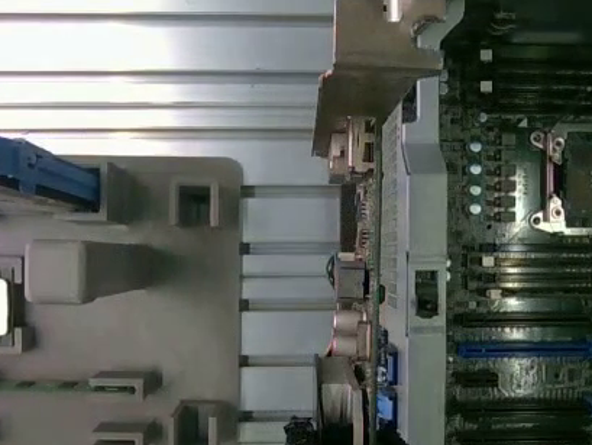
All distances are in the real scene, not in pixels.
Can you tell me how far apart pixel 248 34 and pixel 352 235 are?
0.161 meters

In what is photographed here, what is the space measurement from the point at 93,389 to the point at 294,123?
22.5 centimetres

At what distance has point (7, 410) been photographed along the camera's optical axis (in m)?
0.389

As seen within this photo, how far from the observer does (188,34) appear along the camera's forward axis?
413 mm

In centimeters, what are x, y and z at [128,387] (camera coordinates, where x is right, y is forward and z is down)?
(-11.1, 37.2, 10.9)

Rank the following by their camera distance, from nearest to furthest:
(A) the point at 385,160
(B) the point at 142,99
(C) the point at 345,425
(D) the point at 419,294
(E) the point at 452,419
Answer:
(C) the point at 345,425
(D) the point at 419,294
(A) the point at 385,160
(E) the point at 452,419
(B) the point at 142,99

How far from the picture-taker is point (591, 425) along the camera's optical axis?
375 mm

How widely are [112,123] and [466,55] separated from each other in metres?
0.248

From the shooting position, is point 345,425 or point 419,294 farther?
point 419,294

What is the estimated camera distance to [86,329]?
395 millimetres

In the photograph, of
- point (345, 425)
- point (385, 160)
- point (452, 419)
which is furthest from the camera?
point (452, 419)

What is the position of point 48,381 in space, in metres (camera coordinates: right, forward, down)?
(-0.169, 0.385, 0.109)

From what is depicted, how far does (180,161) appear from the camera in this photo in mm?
403

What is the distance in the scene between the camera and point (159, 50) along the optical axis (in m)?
0.413

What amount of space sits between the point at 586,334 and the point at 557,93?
0.165m

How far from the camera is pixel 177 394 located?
0.393 m

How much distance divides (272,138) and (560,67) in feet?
0.663

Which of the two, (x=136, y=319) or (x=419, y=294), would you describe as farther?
(x=136, y=319)

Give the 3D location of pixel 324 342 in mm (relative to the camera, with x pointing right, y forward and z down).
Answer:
(21, 401, 86)

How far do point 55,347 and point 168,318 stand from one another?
0.081 m

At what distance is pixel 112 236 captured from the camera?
399mm

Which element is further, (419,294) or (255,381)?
(255,381)

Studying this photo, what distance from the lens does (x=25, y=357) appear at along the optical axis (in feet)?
1.290
